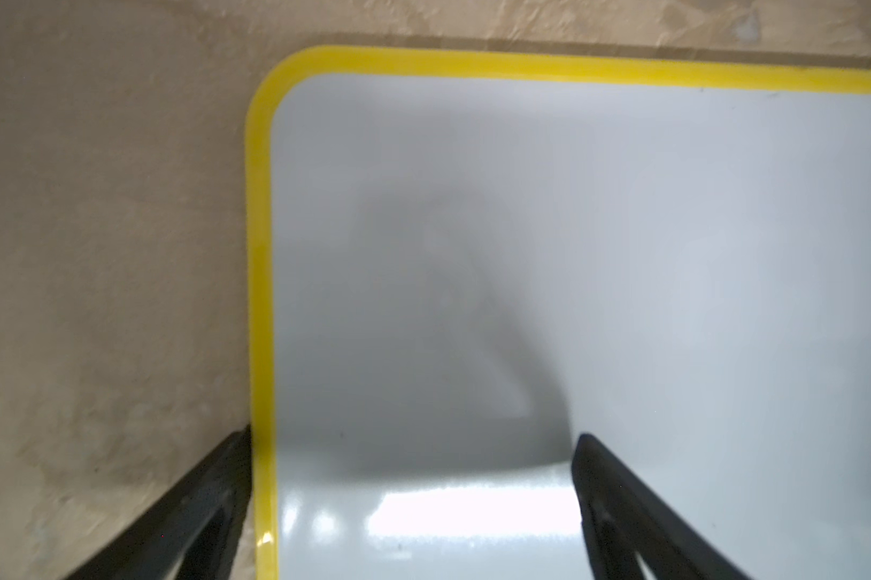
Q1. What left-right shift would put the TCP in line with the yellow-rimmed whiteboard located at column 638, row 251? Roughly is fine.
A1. 5 cm right

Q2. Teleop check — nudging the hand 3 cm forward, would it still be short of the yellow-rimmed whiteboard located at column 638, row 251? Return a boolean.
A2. False

